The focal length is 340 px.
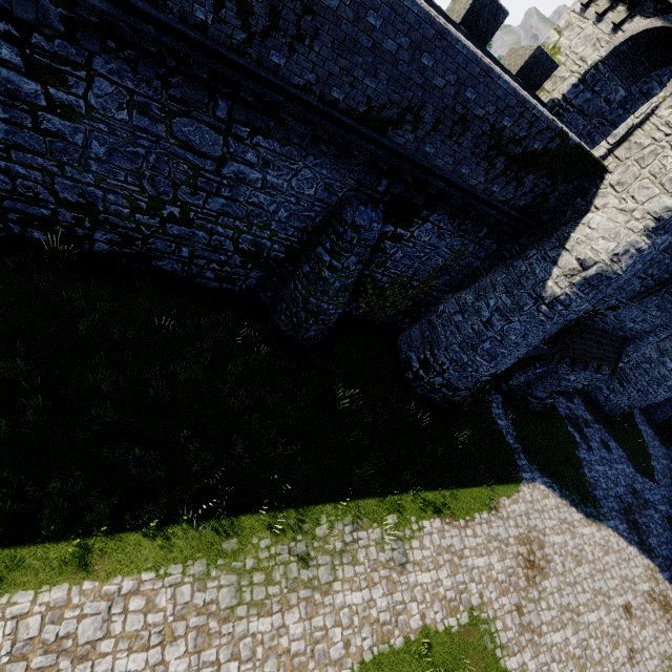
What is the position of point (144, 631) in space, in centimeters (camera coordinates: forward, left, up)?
(727, 415, -639)

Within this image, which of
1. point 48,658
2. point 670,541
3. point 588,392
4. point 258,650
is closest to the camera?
point 48,658

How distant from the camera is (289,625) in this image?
8602mm

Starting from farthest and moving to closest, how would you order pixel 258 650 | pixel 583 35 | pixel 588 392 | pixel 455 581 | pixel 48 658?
pixel 588 392 → pixel 583 35 → pixel 455 581 → pixel 258 650 → pixel 48 658

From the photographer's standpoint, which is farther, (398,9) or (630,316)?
(630,316)

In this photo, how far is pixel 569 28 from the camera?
1283 centimetres

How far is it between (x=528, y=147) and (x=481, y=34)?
4489 millimetres

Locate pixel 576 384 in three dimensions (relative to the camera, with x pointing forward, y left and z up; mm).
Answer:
(19125, -13716, -2779)

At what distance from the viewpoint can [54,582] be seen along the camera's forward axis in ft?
23.2

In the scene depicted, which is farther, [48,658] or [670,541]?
[670,541]

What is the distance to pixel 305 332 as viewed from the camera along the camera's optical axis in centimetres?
1339

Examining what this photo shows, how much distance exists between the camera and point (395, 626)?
32.2ft

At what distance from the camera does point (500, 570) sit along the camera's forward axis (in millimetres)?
12672

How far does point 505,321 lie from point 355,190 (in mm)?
7438

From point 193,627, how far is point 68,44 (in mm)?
12795

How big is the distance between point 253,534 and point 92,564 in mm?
3650

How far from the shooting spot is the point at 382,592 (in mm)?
10164

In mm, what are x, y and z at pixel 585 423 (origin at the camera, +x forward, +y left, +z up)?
(23312, -17302, -6083)

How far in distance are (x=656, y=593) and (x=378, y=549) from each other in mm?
16718

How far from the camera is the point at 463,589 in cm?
1150

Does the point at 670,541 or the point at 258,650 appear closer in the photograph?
the point at 258,650

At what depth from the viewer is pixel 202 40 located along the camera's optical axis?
666cm

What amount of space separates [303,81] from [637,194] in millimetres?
10327
